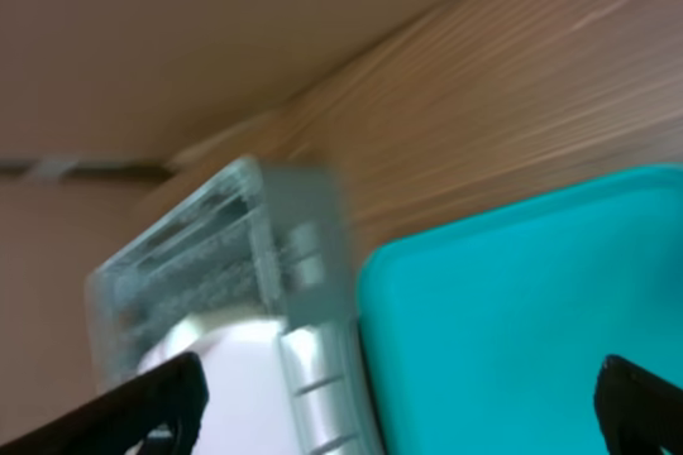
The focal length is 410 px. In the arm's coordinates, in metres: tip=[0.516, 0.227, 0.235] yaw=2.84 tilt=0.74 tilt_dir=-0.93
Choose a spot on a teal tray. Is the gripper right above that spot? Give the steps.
Teal tray: pixel (602, 269)
Spot straight below the gripper: (601, 270)
Error right in the image ≈ 0.001 m
Error up in the image ≈ 0.001 m
Image right, in the arm's axes = (cos(yaw), sin(yaw)) = (cos(2.84), sin(2.84)) = (-0.955, 0.297)
Image up, in the arm's axes = (-sin(yaw), cos(yaw)) = (-0.297, -0.955)
Move = error right * image right + error up * image up = 0.001 * (-0.955, 0.297) + 0.001 * (-0.297, -0.955) = (-0.001, -0.001) m
Target = tip + move = (0.516, 0.227) + (-0.001, -0.001) = (0.515, 0.226) m
Length of the move = sqrt((-0.001)^2 + (-0.001)^2) = 0.001 m
Lined up (within 0.02 m)? 0.001 < 0.02, so yes
